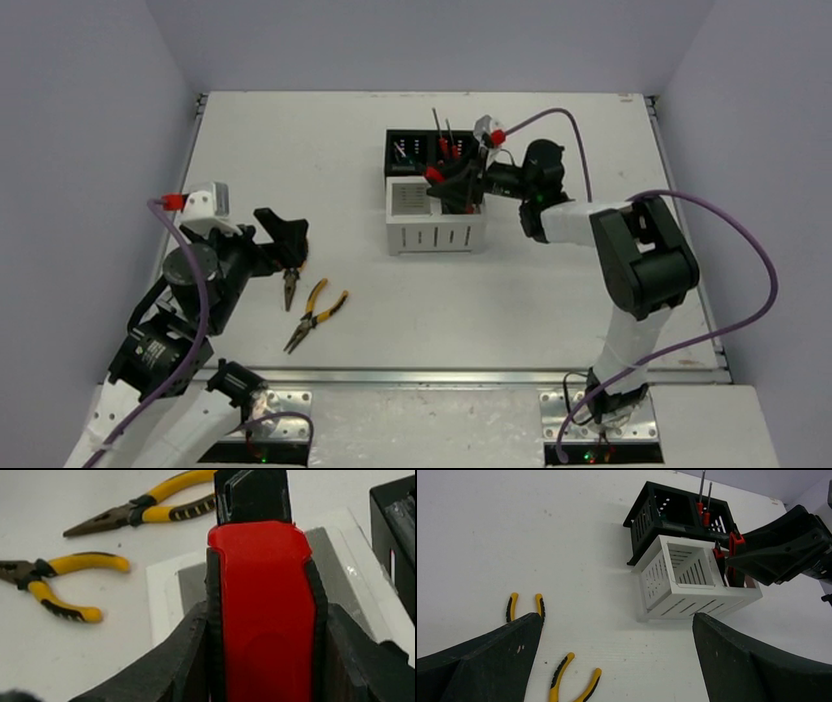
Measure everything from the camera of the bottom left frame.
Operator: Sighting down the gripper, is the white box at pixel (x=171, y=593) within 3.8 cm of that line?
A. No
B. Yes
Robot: A
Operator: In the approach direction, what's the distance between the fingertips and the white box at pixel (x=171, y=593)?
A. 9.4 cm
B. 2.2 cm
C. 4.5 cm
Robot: C
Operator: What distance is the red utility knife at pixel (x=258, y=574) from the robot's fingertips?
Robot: 3.0 cm
